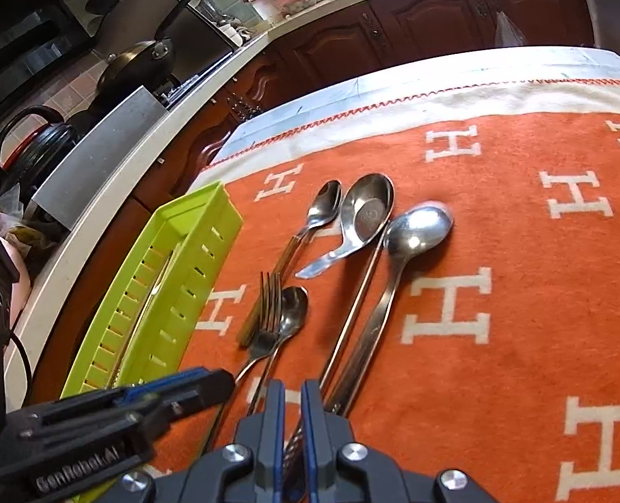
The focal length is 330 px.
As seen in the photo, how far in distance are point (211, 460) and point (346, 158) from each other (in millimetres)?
275

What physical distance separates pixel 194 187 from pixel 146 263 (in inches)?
6.73

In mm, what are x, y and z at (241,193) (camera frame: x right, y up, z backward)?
(-76, 67, -359)

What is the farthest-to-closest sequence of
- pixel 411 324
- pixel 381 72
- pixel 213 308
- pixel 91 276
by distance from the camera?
pixel 381 72 > pixel 91 276 > pixel 213 308 > pixel 411 324

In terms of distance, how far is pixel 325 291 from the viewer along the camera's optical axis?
20.5 centimetres

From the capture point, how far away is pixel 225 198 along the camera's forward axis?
0.291 m

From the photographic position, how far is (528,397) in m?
0.107

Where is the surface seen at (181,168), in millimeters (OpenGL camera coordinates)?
(-244, 168, -581)

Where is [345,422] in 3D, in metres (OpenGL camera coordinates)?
(0.011, -0.052, -0.088)

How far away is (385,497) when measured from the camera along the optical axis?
0.054 metres

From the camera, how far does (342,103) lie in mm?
396

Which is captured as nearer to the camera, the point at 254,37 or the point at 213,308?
the point at 213,308

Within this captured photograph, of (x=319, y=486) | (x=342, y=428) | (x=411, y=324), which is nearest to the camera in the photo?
(x=319, y=486)

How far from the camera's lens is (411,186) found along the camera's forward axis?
0.747 feet

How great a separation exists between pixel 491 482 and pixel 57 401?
0.739ft

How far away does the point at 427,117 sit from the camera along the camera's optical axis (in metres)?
0.279

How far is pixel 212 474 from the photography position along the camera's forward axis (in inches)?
2.38

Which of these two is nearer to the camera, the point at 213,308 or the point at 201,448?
the point at 201,448

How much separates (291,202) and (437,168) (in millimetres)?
132

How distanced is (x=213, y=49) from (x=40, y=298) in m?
0.962

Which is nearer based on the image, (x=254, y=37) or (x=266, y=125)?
(x=266, y=125)

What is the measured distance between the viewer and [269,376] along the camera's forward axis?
18.2cm

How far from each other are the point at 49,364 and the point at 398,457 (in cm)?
43.4
